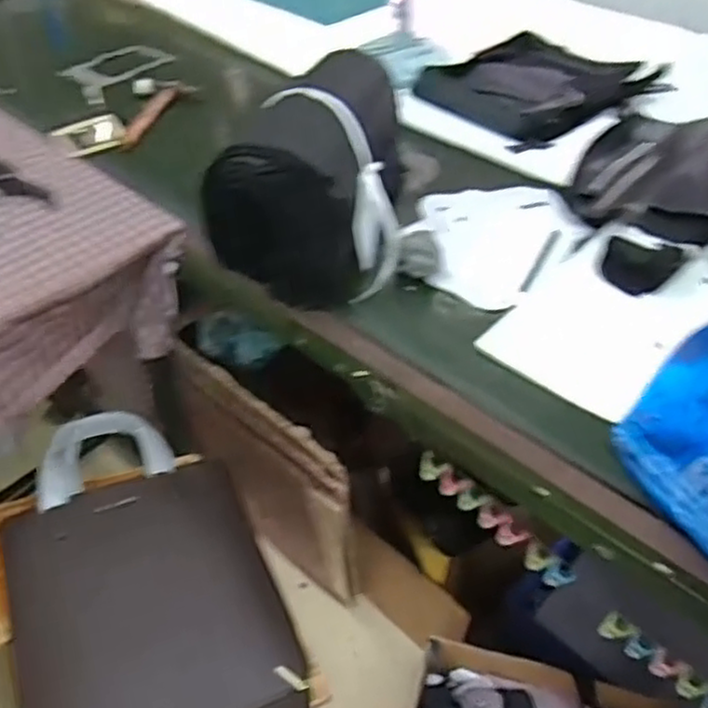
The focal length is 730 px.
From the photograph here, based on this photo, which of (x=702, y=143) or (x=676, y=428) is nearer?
(x=676, y=428)

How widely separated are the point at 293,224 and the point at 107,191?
37.9 cm

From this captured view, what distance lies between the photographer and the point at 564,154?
1.229 m

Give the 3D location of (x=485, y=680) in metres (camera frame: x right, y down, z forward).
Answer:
(0.213, 0.528, 1.178)

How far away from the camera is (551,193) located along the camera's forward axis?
1.147 meters

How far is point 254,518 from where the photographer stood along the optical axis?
1.389 meters

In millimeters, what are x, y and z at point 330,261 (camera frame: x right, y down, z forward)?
(-30, -119, 932)

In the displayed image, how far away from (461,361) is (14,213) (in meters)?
0.694

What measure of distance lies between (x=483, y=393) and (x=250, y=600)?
401 millimetres

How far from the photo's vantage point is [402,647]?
139.3cm

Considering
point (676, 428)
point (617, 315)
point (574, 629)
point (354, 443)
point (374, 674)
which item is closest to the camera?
point (676, 428)

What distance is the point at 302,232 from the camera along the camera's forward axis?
91.4cm

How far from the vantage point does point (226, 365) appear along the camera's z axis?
1313mm

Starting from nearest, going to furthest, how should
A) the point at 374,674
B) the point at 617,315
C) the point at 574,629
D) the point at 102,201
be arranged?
the point at 617,315 → the point at 102,201 → the point at 574,629 → the point at 374,674

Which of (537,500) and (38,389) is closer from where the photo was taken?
(537,500)

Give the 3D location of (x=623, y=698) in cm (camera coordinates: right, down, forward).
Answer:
(43.3, 55.2, 116.9)

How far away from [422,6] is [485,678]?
1.593m

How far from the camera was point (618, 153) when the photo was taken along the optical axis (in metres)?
1.264

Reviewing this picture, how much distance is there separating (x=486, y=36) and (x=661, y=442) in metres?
1.283

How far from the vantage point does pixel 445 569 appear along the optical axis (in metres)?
1.223

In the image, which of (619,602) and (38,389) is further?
(619,602)

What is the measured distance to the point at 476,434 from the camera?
82.2 centimetres

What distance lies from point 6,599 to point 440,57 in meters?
1.295
